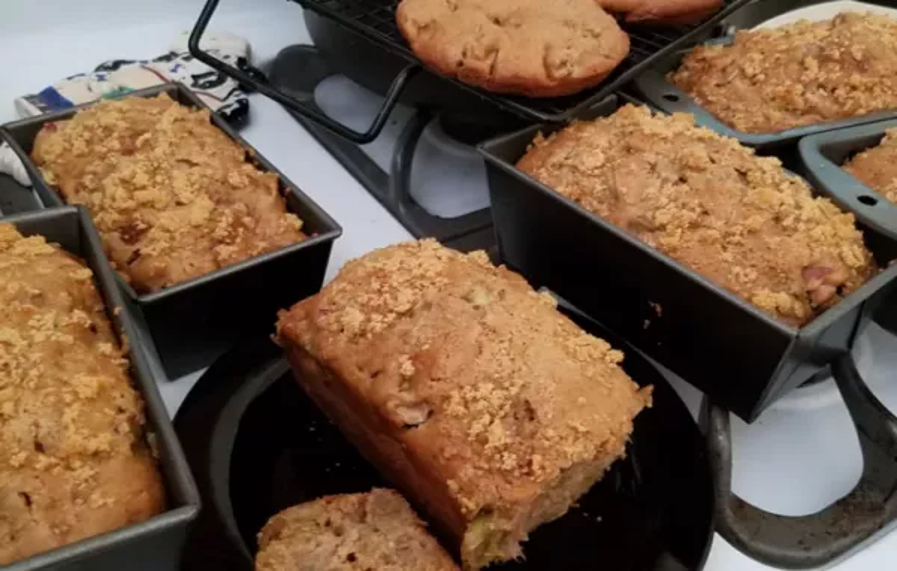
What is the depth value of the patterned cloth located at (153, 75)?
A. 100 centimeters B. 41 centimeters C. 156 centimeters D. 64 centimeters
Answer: A
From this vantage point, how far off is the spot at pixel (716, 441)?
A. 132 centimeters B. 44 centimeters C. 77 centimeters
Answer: C
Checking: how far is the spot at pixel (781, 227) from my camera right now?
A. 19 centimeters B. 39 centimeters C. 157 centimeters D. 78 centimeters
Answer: D
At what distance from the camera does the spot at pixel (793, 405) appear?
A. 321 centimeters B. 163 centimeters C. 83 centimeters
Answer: C
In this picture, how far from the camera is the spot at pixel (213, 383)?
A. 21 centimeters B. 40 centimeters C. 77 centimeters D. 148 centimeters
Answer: C
